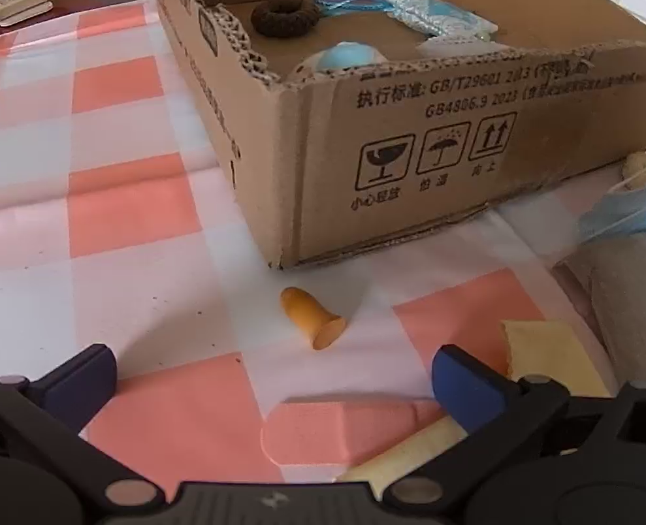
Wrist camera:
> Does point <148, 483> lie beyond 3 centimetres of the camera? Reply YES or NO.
YES.
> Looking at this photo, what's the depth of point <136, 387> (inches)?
Point <136, 387> sits about 5.7 inches away.
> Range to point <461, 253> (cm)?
Roughly 19.3 centimetres.
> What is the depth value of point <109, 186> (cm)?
That's 20.2 centimetres.
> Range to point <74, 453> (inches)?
Looks like 2.6 inches.
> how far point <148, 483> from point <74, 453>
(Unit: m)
Somewhere around 0.015 metres.
